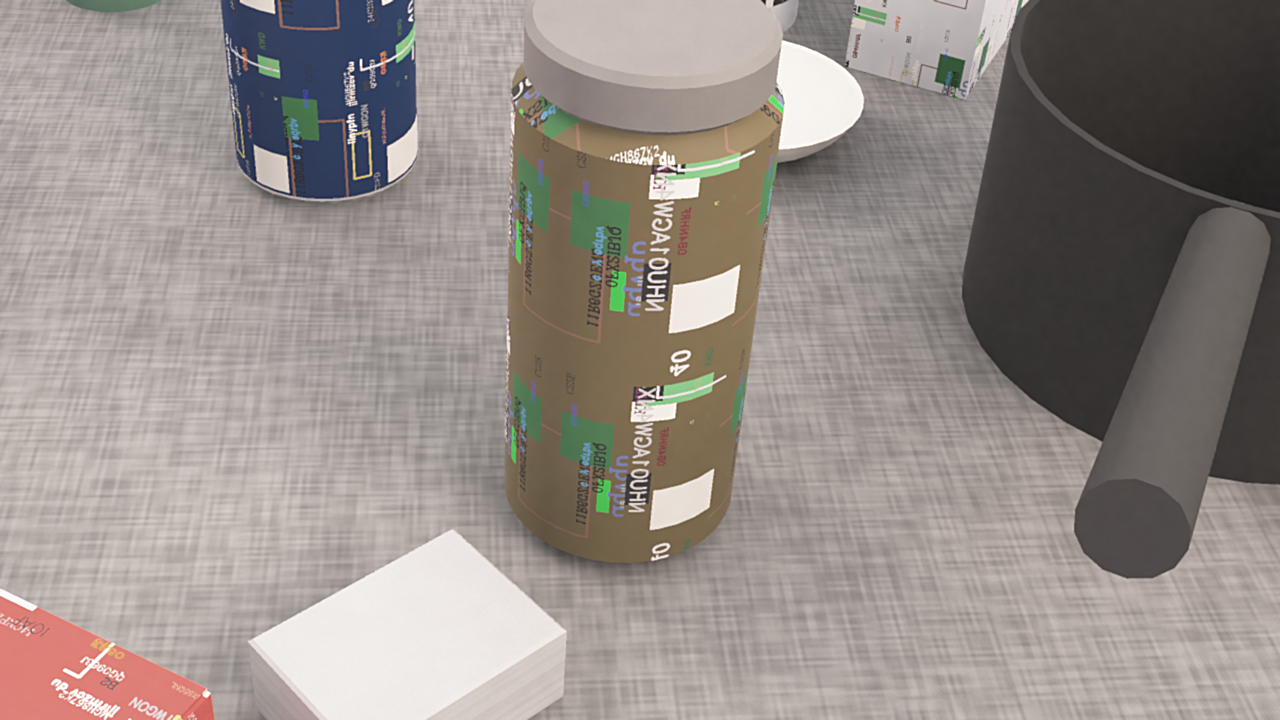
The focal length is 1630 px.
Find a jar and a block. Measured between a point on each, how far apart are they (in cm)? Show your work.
Jar: at (635, 265), depth ≈ 38.6 cm
Block: at (414, 646), depth ≈ 39.4 cm
Difference in the image plane ≈ 10.6 cm
Depth difference = 39.4 − 38.6 = 0.8 cm
Total distance = √(difference in the image plane² + depth difference²) = √(10.6² + 0.8²) = 10.6 cm
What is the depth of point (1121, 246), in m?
0.47
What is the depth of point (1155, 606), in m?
0.46
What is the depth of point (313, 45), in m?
0.54
